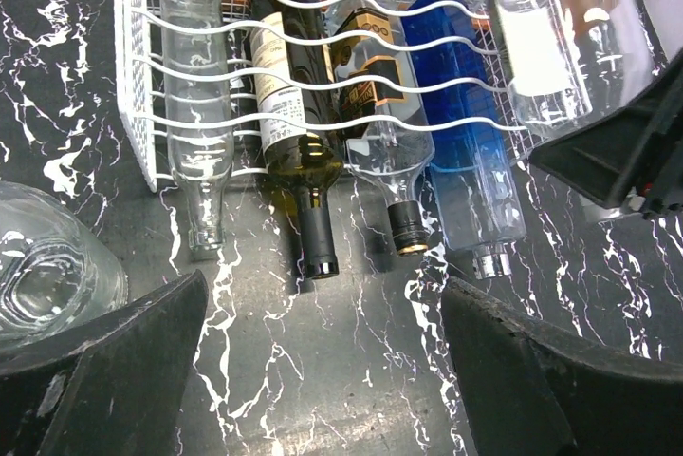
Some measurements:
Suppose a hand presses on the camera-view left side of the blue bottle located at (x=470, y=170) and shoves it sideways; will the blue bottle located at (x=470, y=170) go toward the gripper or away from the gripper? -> away from the gripper
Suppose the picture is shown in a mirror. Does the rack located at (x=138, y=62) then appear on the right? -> yes
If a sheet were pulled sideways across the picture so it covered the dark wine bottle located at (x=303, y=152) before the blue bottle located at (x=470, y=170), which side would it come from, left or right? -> left
